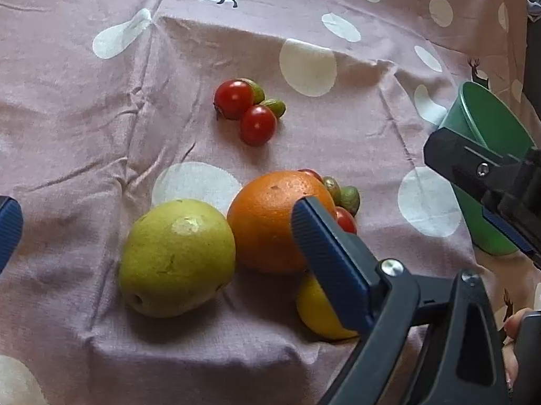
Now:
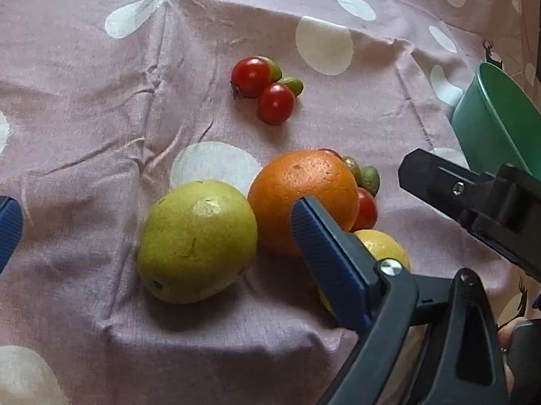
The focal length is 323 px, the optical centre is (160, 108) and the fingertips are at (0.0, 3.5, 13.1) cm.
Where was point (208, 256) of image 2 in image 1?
[187, 272]
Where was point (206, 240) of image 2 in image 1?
[185, 257]
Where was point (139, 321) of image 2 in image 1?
[120, 333]
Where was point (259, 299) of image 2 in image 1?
[237, 313]
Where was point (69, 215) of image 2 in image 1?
[54, 230]
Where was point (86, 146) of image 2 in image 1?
[71, 164]
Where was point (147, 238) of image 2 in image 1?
[128, 254]
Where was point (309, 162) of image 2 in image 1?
[287, 182]
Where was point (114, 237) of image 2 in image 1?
[96, 252]
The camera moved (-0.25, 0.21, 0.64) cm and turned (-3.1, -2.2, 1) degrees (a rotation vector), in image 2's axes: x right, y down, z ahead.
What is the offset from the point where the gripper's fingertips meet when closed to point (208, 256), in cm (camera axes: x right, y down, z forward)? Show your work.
Same point in image 1: (187, 272)
Lens distortion: too large to triangulate
Estimated depth ~ 11.7 cm
Right of the camera ~ 1.9 cm
Down from the camera ~ 5.8 cm
From the fingertips = (right, down, depth) - fingertips = (1.9, 5.8, 11.7) - (0.0, 3.5, 13.1) = (1.9, 2.3, -1.4) cm
Between the fingers? no
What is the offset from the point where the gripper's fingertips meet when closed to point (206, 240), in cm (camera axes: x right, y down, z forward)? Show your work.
Same point in image 1: (185, 257)
Lens distortion: too large to triangulate
Estimated depth ~ 12.0 cm
Right of the camera ~ 1.8 cm
Down from the camera ~ 5.3 cm
From the fingertips = (right, down, depth) - fingertips = (1.8, 5.3, 12.0) - (0.0, 3.5, 13.1) = (1.8, 1.8, -1.1) cm
Between the fingers? maybe
